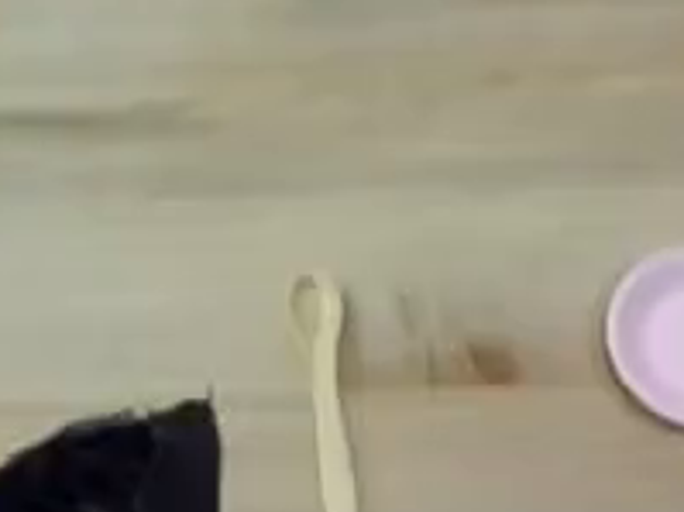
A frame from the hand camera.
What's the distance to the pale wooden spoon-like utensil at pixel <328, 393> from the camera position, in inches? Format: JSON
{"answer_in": 20.6}
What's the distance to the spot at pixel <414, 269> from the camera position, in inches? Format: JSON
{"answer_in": 21.6}
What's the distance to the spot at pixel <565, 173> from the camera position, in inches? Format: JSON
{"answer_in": 22.5}
